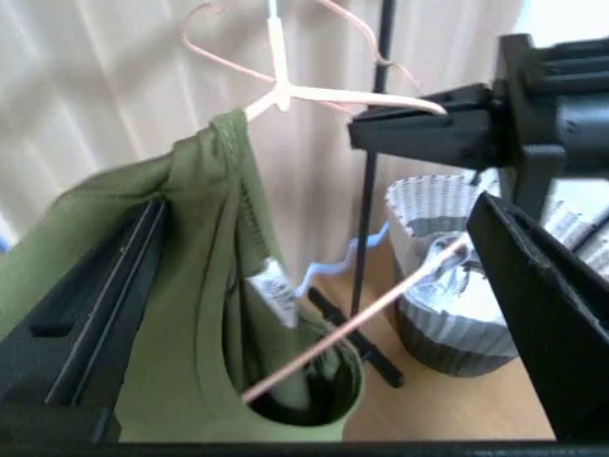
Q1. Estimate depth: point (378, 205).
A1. The depth is 1.34 m.

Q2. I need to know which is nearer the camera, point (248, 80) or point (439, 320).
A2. Should be point (248, 80).

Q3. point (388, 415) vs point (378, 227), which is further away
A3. My answer is point (378, 227).

